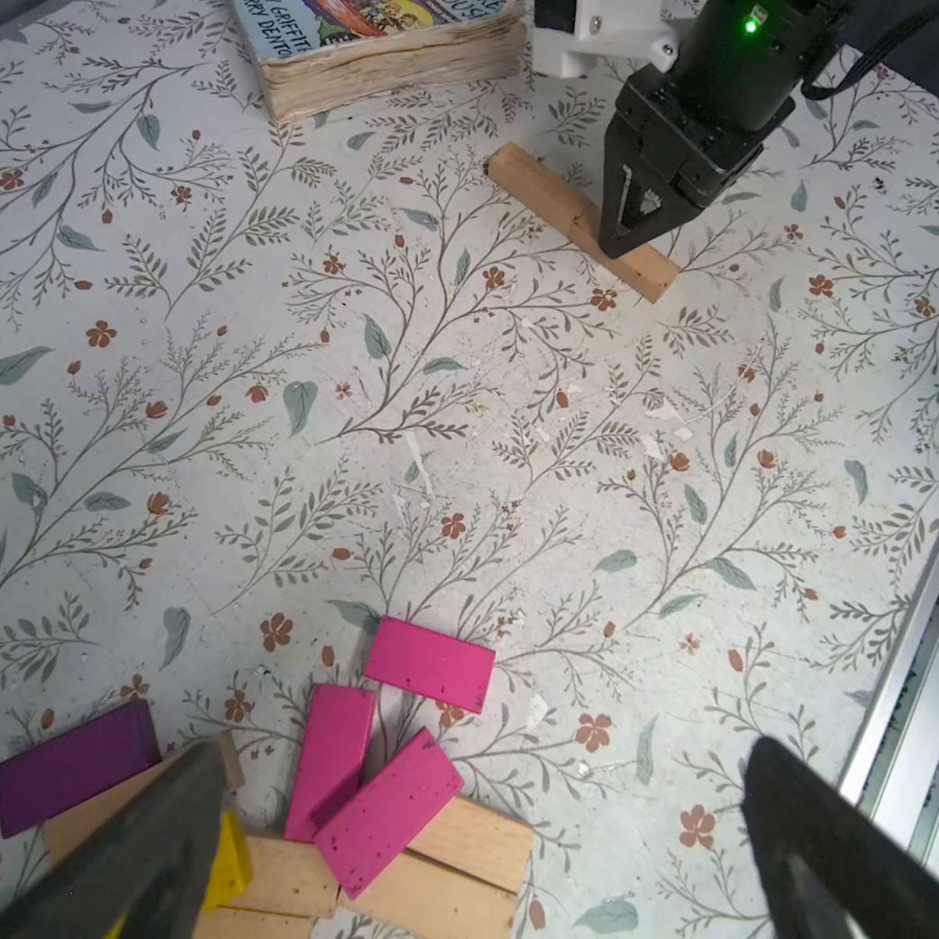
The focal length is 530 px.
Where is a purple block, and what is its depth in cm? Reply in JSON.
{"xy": [98, 754], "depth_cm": 23.3}
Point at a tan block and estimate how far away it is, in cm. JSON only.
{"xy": [473, 839], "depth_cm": 23.4}
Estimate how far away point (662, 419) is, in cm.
32.8
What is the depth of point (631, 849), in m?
0.251
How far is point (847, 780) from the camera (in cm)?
27.0
